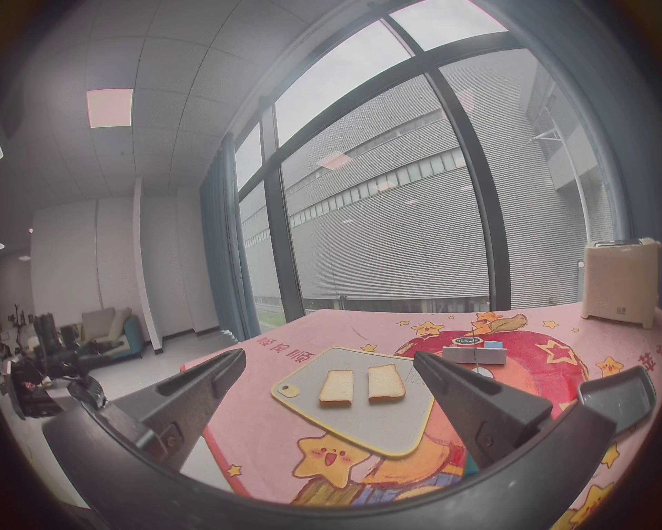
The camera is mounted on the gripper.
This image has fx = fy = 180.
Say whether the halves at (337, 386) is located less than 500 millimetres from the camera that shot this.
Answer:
yes
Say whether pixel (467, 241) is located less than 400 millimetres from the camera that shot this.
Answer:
no
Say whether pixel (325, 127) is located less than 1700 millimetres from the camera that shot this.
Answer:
yes
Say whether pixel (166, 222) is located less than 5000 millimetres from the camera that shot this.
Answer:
yes
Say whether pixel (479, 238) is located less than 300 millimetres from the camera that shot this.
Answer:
no
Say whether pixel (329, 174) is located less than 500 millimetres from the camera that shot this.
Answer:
no
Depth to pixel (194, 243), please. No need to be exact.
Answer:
2649 millimetres
